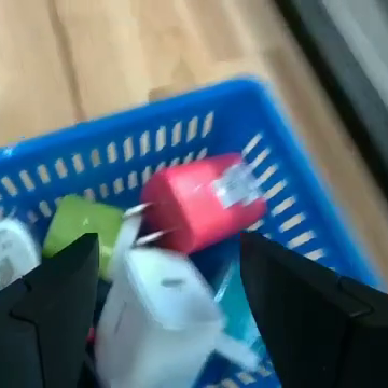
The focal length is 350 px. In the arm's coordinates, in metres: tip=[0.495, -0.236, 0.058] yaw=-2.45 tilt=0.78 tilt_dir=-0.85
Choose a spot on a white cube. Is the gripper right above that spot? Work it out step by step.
White cube: pixel (161, 307)
Where the gripper would land: (176, 257)
Offset right in the picture ~ -0.005 m
Offset up in the picture ~ -0.018 m
Picture right, in the arm's axes = (cos(yaw), sin(yaw)) = (cos(-2.45), sin(-2.45)) = (-0.770, -0.638)
Picture up, in the arm's axes = (-sin(yaw), cos(yaw)) = (0.638, -0.770)
Move = offset right * picture right + offset up * picture up = -0.005 * (-0.770, -0.638) + (-0.018) * (0.638, -0.770) = (-0.008, 0.017) m
Target = tip + move = (0.495, -0.236) + (-0.008, 0.017) = (0.487, -0.219) m
Distance to move = sqrt((-0.008)**2 + 0.017**2) = 0.019 m
Lined up (within 0.02 m)? 0.019 < 0.02, so yes
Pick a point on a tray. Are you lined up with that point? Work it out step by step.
Tray: pixel (123, 119)
Where the gripper would land: (176, 257)
Offset right in the picture ~ -0.019 m
Offset up in the picture ~ 0.049 m
Picture right, in the arm's axes = (cos(yaw), sin(yaw)) = (cos(-2.45), sin(-2.45)) = (-0.770, -0.638)
Picture up, in the arm's axes = (-sin(yaw), cos(yaw)) = (0.638, -0.770)
Move = offset right * picture right + offset up * picture up = -0.019 * (-0.770, -0.638) + 0.049 * (0.638, -0.770) = (0.046, -0.026) m
Target = tip + move = (0.495, -0.236) + (0.046, -0.026) = (0.541, -0.262) m
Distance to move = sqrt(0.046**2 + (-0.026)**2) = 0.053 m
Lined up (within 0.02 m)? 0.053 >= 0.02, so no
